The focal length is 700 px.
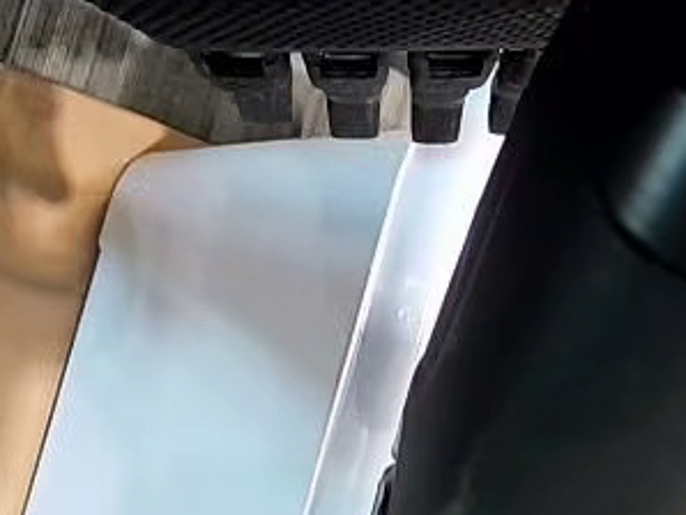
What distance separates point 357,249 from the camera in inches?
12.17

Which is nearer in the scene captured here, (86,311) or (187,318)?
(187,318)

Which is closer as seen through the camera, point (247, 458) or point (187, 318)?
point (247, 458)

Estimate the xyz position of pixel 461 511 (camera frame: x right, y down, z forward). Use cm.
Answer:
(1.5, 3.1, 8.8)

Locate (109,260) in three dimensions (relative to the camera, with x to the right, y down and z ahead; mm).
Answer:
(-153, 1, 477)

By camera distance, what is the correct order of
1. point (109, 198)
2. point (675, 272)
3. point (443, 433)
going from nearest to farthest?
point (675, 272) → point (443, 433) → point (109, 198)

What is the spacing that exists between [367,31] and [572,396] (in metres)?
0.06

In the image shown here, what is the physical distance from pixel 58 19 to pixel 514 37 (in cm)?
57.8

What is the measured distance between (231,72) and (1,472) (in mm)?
409

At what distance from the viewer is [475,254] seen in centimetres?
8.0

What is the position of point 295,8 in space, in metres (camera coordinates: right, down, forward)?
(-0.007, -0.034, 0.094)

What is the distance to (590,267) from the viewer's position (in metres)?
0.07

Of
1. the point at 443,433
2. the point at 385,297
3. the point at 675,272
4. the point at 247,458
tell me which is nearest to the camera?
the point at 675,272

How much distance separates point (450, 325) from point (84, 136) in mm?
426

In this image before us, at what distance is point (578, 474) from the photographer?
78 millimetres

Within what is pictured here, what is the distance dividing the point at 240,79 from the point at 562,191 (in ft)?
0.40

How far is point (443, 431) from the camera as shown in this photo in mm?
87

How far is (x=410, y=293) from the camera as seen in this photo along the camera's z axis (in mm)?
273

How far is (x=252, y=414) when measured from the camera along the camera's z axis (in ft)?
1.14

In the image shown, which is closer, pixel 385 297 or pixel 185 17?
pixel 185 17

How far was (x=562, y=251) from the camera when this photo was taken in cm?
6.8

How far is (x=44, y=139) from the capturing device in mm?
449

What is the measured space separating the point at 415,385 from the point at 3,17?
0.58 metres
